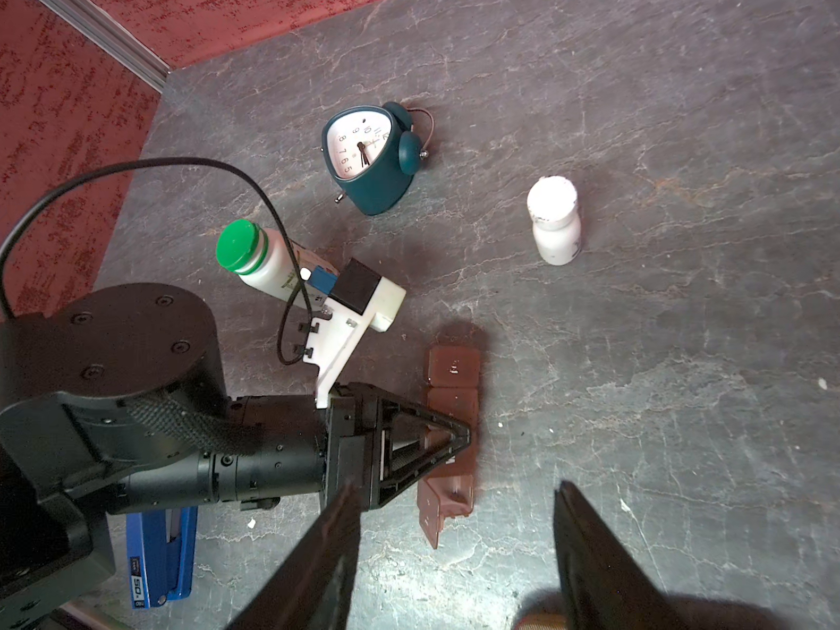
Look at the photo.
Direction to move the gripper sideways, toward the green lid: left.
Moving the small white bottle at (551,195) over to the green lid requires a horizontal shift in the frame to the left.
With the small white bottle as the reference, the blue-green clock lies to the left in the picture.
